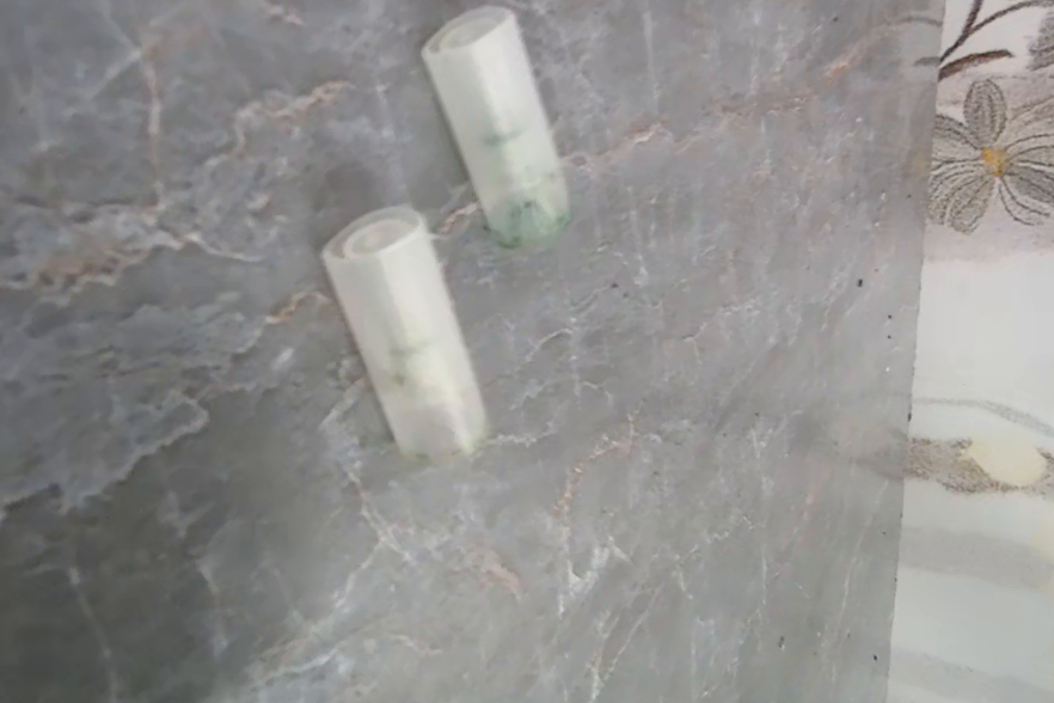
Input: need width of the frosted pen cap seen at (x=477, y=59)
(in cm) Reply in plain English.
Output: Around 1.5 cm across.
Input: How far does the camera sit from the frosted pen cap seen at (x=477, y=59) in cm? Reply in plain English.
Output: Estimated at 12.3 cm.
